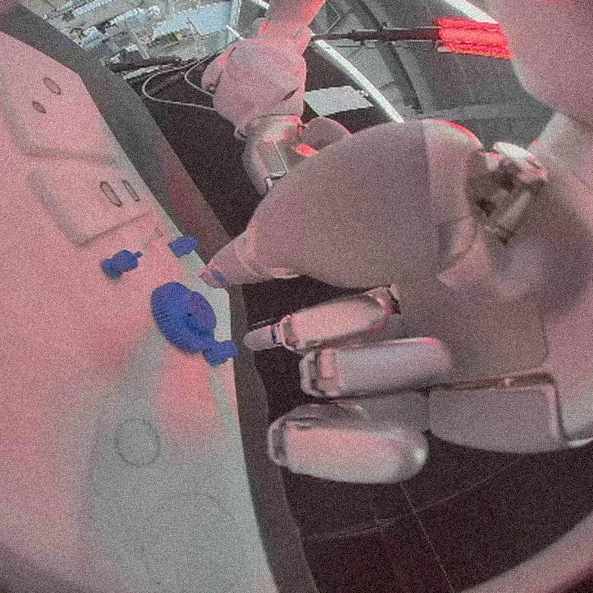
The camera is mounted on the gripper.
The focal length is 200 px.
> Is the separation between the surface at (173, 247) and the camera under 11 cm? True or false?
False
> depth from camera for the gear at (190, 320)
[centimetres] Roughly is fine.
Depth: 14 cm.
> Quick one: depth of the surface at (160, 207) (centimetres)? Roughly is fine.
Roughly 23 cm from the viewpoint.
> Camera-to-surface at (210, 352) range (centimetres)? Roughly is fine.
The camera is 17 cm from the surface at (210, 352).
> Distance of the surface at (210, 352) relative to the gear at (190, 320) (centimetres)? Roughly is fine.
Estimated: 4 cm.
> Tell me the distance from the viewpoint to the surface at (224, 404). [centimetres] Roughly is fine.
Around 16 cm.
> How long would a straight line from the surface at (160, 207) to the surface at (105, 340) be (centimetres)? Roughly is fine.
It comes to 21 cm.
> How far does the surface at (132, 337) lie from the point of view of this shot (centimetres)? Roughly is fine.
Approximately 10 cm.
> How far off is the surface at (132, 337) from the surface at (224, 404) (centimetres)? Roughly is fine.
I'd say 9 cm.
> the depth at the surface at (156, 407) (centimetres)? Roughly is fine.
It's about 9 cm away.
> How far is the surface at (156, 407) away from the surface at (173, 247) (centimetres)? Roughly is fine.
The distance is about 17 cm.
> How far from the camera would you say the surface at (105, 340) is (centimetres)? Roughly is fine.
That's 8 cm.
